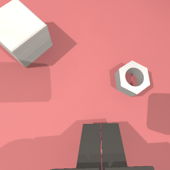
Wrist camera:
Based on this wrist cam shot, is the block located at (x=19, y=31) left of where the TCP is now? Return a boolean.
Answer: true
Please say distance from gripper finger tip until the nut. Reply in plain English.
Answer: The nut is 2.3 in away.
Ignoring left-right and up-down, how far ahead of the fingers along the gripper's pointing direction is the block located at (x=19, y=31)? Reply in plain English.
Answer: 0.6 in more.
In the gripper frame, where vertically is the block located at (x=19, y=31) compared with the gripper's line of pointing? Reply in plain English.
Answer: I'd say 2.7 in up.
